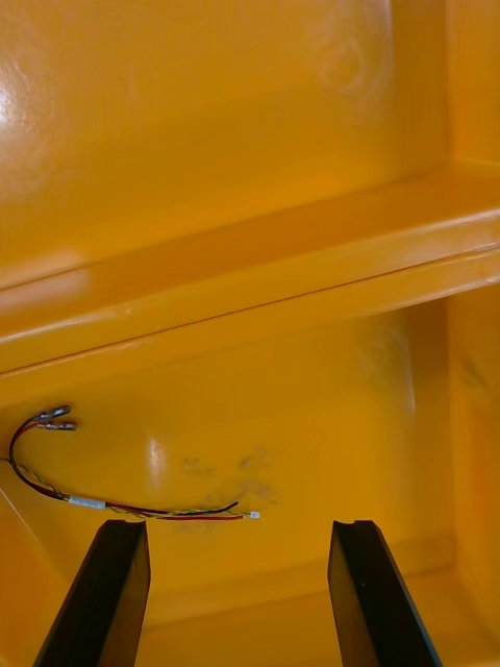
Verify: pixel (x=464, y=195) has smaller depth from the camera than pixel (x=371, y=133).

Yes.

Verify: pixel (x=426, y=114) has smaller depth from the camera than pixel (x=449, y=370).

Yes.

Verify: pixel (x=20, y=369) has smaller depth from the camera than pixel (x=352, y=430).

Yes.

Camera distance of pixel (x=201, y=270)? Give it in centimeters. Round it. Number only.

16

Let me check the distance from pixel (x=352, y=430) to pixel (x=426, y=114). Give it in centimeters. Round it. Number only.

18

